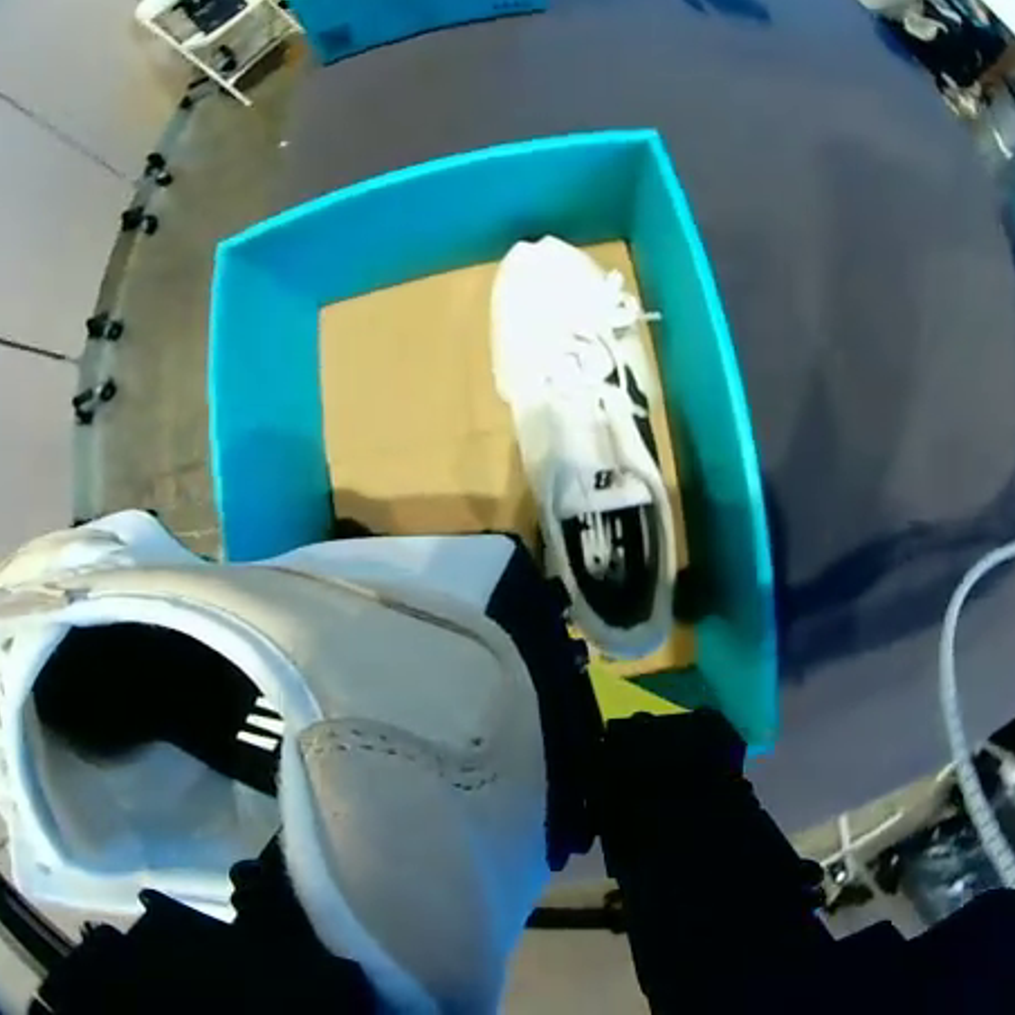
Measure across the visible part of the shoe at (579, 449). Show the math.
True size ≈ 7.7 cm
Endpoints: (521, 457), (652, 439)
Size in the image = √((652 - 521)² + (457 - 439)²) = 132 px
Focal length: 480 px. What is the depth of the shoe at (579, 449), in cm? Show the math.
Distance = focal length · true size / size in the image = 480 · 7.7 / 132 = 28.0 cm
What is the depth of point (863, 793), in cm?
33.1
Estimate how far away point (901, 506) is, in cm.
33.7
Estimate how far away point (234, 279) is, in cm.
25.6
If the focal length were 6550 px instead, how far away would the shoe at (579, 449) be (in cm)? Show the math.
Distance = focal length · true size / size in the image = 6550 · 7.7 / 132 = 382.1 cm
